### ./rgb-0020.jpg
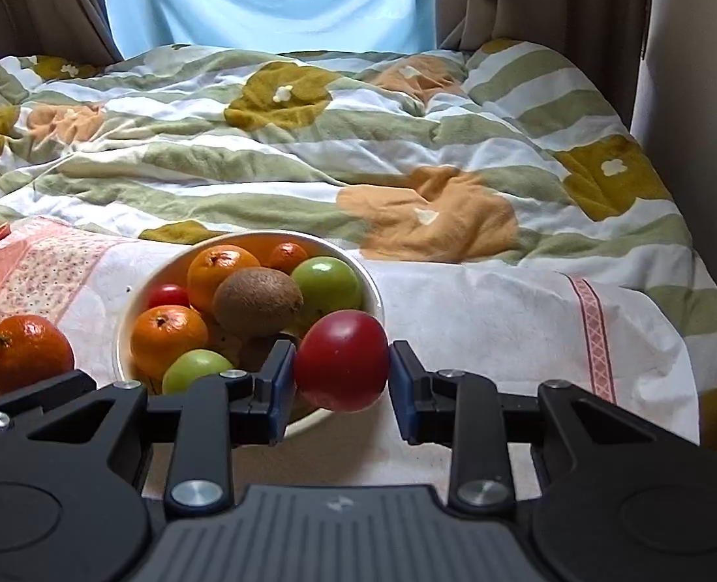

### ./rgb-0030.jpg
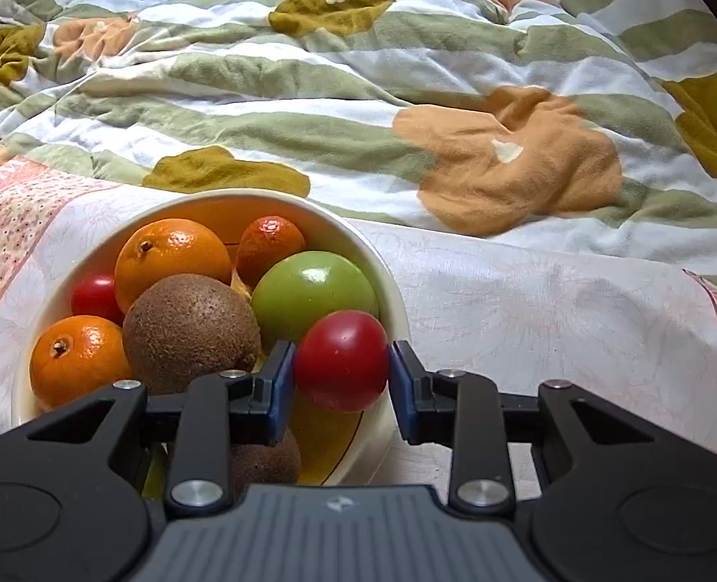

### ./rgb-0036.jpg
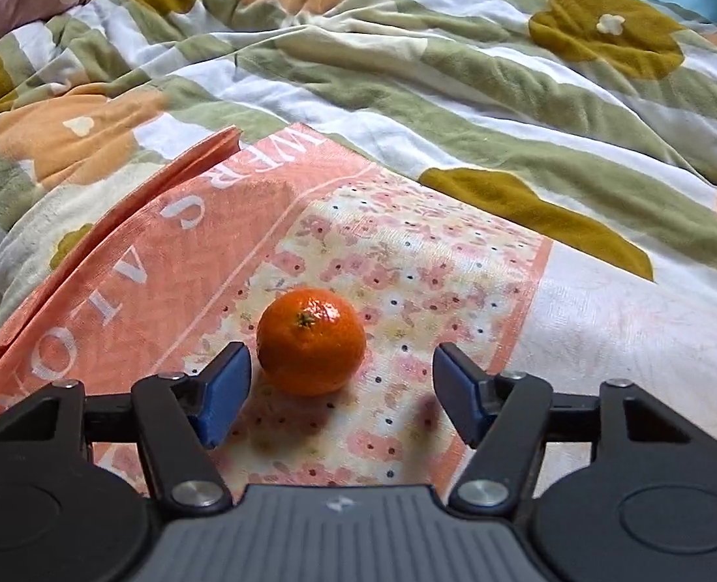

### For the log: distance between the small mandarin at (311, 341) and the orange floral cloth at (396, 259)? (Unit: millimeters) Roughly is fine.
Approximately 67 millimetres.

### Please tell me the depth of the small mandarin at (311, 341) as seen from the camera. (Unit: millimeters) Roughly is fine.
Around 154 millimetres.

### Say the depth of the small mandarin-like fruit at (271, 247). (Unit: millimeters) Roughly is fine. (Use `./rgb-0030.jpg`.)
Looks like 230 millimetres.

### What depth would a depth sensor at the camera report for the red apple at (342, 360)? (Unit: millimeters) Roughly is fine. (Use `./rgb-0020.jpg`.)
Roughly 137 millimetres.

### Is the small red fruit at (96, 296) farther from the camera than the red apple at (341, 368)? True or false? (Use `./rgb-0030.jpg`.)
true

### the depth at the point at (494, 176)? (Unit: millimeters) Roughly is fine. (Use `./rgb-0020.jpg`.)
Around 779 millimetres.

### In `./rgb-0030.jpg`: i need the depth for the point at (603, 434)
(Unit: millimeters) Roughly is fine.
The point at (603, 434) sits about 77 millimetres away.

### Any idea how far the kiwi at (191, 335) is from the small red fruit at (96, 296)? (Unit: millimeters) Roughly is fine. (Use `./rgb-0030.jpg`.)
My estimate is 106 millimetres.

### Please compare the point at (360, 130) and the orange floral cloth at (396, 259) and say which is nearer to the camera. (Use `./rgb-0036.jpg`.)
The orange floral cloth at (396, 259) sits closer.

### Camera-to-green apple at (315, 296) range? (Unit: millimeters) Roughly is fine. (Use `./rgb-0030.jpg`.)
Maybe 194 millimetres.

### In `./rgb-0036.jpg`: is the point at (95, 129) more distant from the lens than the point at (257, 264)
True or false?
true

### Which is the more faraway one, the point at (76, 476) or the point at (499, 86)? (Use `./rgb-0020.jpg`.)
I'd go with the point at (499, 86).

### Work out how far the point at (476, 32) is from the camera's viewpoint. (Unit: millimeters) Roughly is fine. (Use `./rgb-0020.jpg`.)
About 1120 millimetres from the camera.

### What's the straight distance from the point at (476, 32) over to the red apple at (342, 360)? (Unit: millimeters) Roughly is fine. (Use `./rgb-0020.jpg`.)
Straight line: 1242 millimetres.

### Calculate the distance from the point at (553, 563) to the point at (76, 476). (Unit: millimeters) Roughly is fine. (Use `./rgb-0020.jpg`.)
About 60 millimetres, straight-line.

